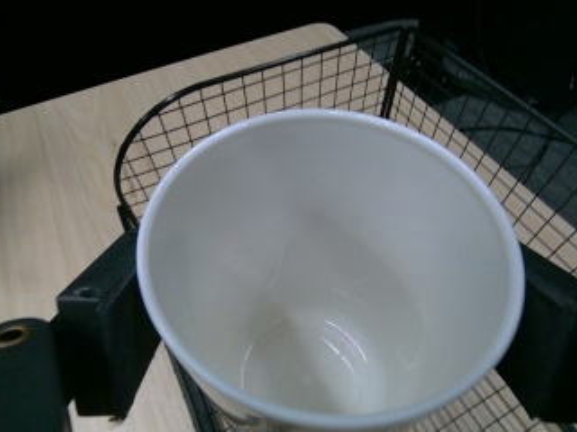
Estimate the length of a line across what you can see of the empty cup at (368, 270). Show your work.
True size ≈ 6.3 cm
Edge pixels: (137, 270), (523, 270)
Size in the image = 523 − 137 = 386 px
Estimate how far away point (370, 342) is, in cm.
11.9
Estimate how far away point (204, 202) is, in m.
0.09
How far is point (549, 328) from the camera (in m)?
0.06
